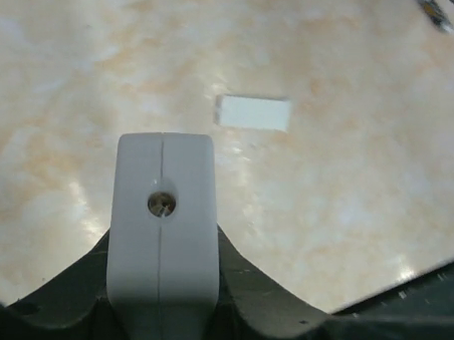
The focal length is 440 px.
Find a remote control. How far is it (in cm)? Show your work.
Position in the image: (162, 184)
Edges: (107, 256), (218, 256)
Apparent span = 218 - 107 = 111 px
True span ≈ 2.1 cm
Depth = focal length * true span / apparent span = 440 * 2.1 / 111 = 8.3 cm
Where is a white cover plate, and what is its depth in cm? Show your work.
Position in the image: (253, 111)
Edges: (252, 128), (254, 95)
Apparent span = sqrt((254 - 252)^2 + (128 - 95)^2) = 33 px
True span ≈ 2.6 cm
Depth = focal length * true span / apparent span = 440 * 2.6 / 33 = 34.7 cm
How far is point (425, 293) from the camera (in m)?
0.42
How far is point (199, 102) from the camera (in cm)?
33.7
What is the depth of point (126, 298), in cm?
8.0
